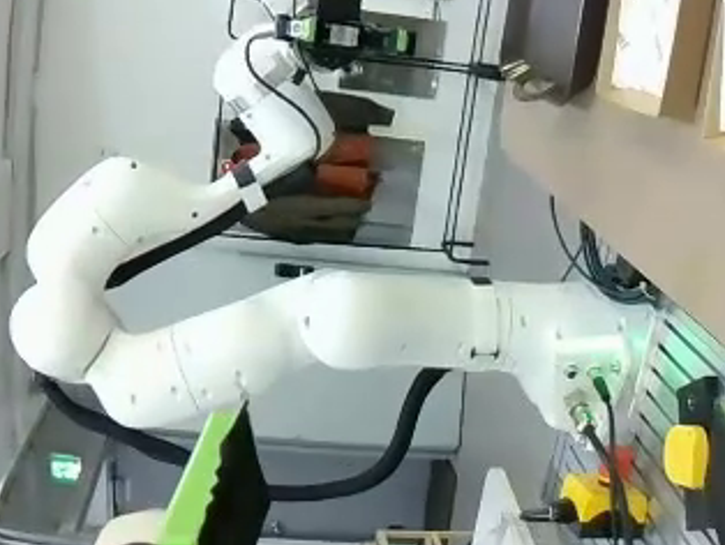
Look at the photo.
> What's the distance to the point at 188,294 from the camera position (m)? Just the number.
4.44
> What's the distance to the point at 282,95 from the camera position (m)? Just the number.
0.93
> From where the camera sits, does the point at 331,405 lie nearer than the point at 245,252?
no
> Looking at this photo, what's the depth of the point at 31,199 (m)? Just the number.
4.27
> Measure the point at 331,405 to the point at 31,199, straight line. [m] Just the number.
2.16
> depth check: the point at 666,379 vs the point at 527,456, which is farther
point at 527,456
